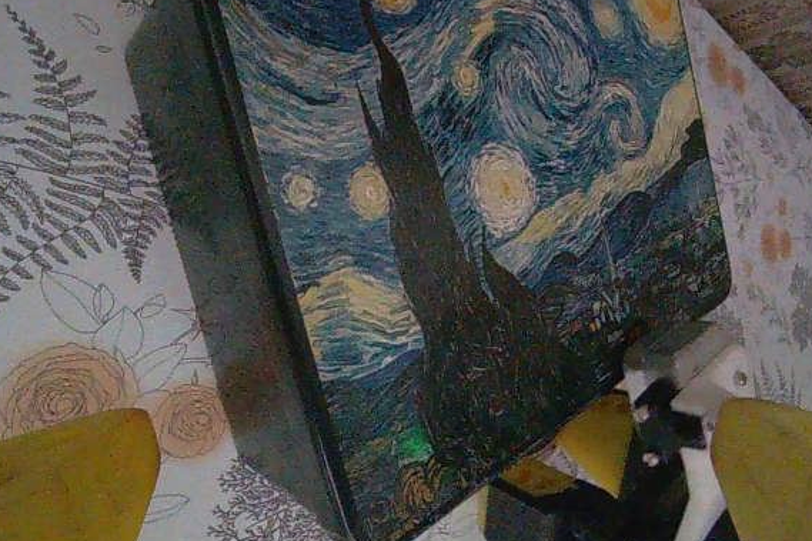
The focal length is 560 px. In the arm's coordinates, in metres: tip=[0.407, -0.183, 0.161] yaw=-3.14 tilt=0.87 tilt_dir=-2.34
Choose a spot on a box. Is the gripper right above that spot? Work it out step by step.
Box: at (461, 172)
Where the gripper would land: (183, 365)
Error right in the image ≈ 0.058 m
Error up in the image ≈ 0.064 m
Image right, in the arm's axes = (cos(yaw), sin(yaw)) = (cos(-3.14), sin(-3.14)) = (-1.000, -0.002)
Image up, in the arm's axes = (-sin(yaw), cos(yaw)) = (0.002, -1.000)
Move = error right × image right + error up × image up = 0.058 × (-1.000, -0.002) + 0.064 × (0.002, -1.000) = (-0.058, -0.064) m
New position = tip + move = (0.407, -0.183) + (-0.058, -0.064) = (0.349, -0.247) m
Distance to move = √((-0.058)² + (-0.064)²) = 0.086 m
Lined up (within 0.02 m)? 0.086 ≥ 0.02, so no
